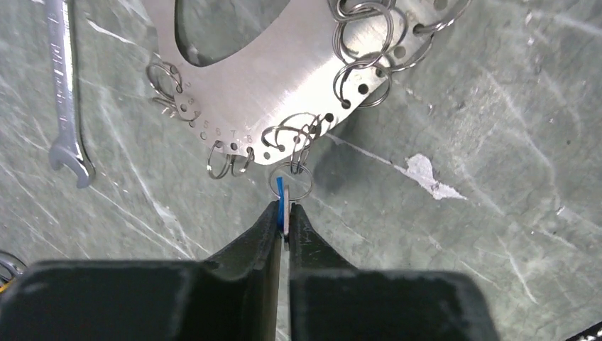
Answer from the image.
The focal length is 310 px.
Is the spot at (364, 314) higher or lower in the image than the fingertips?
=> lower
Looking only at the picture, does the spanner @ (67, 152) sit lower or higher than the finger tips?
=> higher
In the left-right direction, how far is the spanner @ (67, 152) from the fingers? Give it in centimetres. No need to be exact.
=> 16 centimetres left
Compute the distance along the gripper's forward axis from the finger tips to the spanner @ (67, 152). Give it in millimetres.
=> 63 millimetres
